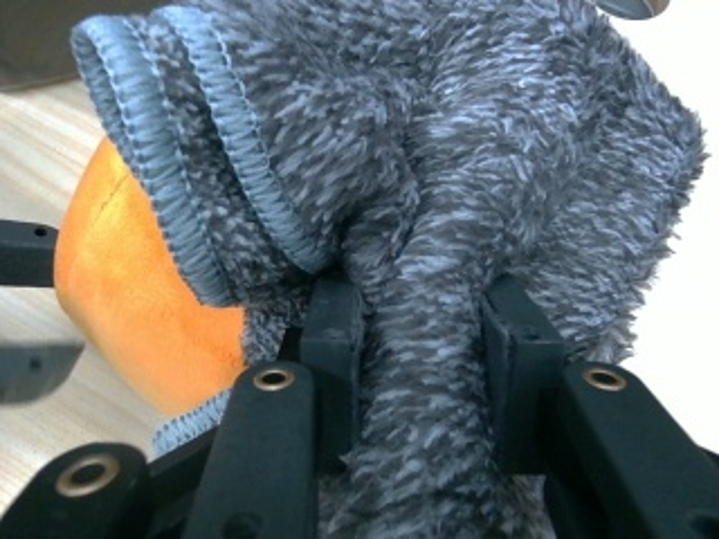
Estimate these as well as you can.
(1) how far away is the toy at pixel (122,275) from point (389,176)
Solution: That's roughly 56mm.
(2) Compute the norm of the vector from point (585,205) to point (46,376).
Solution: Roughly 135mm in a straight line.
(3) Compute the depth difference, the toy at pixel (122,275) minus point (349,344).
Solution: The toy at pixel (122,275) sits 26mm further back.
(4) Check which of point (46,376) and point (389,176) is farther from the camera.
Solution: That's point (46,376).
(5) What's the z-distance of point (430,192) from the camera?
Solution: Around 89mm.
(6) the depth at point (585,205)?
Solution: Approximately 106mm.
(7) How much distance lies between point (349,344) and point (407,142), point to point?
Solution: Estimated: 42mm.
